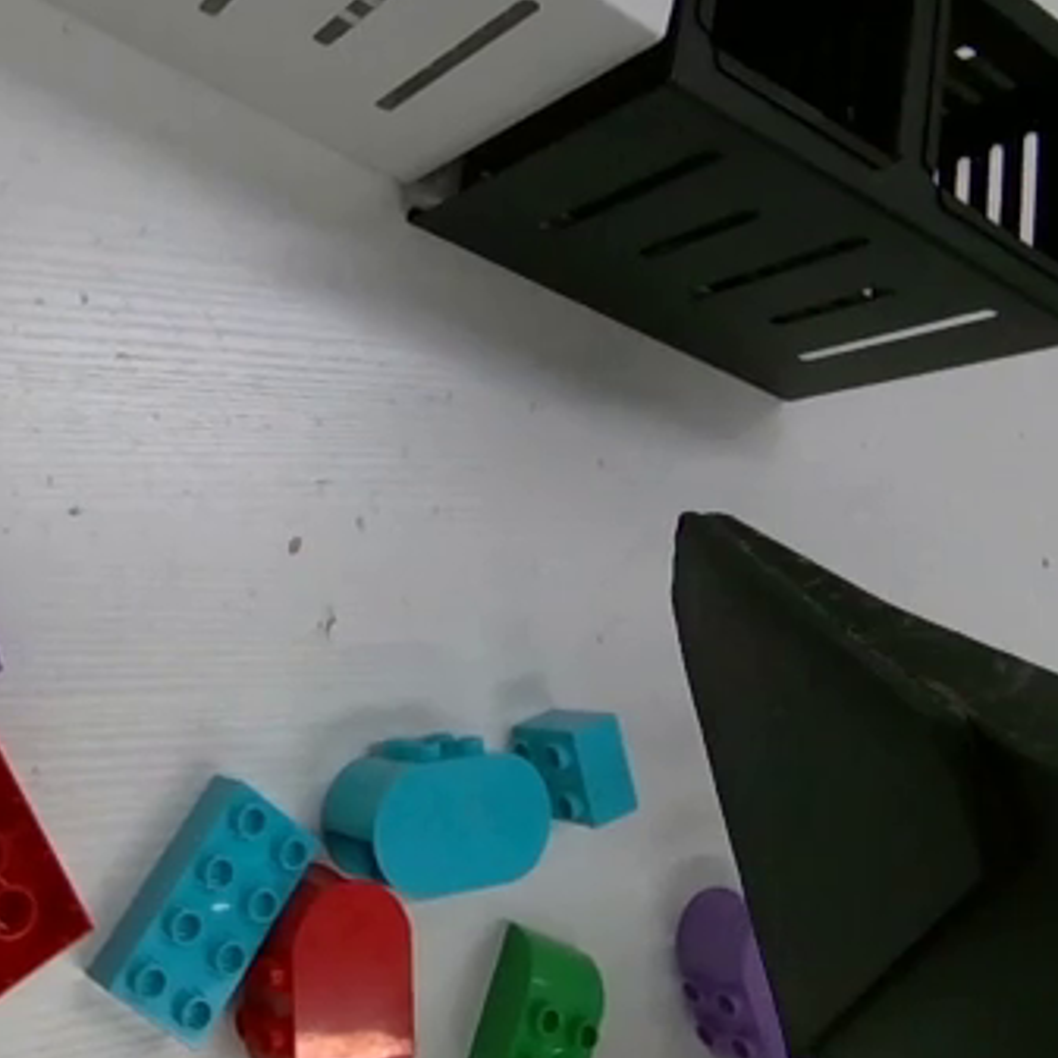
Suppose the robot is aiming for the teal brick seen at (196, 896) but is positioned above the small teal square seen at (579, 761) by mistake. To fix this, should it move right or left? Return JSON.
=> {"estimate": "left"}
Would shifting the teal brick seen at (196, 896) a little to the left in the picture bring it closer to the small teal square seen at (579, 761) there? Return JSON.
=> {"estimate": "no"}
